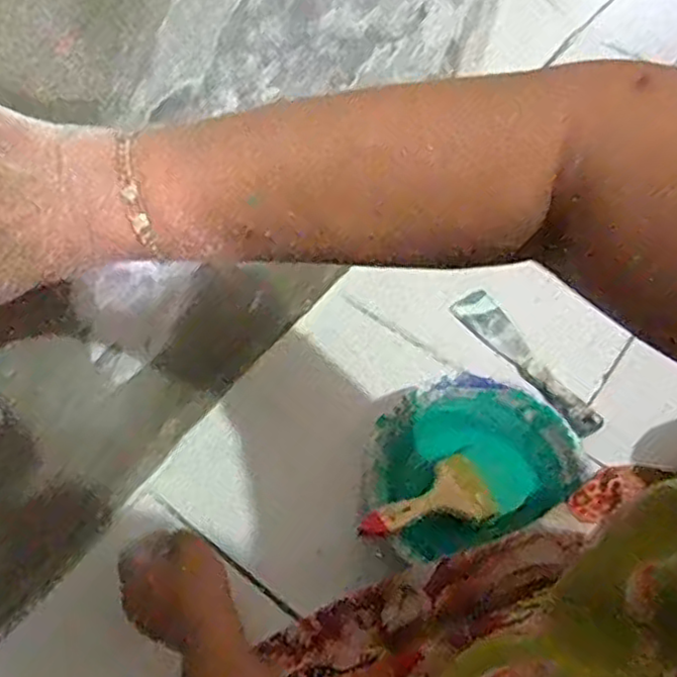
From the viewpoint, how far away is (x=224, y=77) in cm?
43.2

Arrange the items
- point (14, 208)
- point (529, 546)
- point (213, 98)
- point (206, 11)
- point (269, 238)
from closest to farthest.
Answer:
point (14, 208)
point (269, 238)
point (206, 11)
point (213, 98)
point (529, 546)

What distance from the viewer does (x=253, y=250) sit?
0.30 metres

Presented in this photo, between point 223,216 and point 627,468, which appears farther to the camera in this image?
point 627,468

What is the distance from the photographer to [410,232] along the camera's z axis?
0.29m

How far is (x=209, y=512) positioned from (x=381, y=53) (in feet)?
1.48

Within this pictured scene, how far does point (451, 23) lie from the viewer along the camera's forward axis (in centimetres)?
67.3

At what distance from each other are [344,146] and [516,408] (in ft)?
1.51

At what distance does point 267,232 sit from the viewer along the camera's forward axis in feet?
0.97

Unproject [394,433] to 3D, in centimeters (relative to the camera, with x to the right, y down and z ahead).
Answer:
(5.3, 9.1, 65.0)

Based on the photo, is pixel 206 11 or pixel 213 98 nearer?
pixel 206 11

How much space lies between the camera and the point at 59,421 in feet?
1.62

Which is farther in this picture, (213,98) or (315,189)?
(213,98)

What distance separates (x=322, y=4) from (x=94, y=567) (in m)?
0.56

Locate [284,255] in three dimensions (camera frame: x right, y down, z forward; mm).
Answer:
(-24, -37, 305)

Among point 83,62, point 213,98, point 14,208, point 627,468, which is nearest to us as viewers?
point 14,208

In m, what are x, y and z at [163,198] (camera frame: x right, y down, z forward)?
(-0.072, -0.057, 0.281)

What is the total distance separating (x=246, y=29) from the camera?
1.392ft

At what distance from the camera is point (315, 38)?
0.49 metres

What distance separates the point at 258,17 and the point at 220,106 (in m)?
0.06

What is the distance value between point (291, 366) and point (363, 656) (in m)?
0.33

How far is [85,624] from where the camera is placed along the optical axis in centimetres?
65.9

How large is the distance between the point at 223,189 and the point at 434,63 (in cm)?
48.4
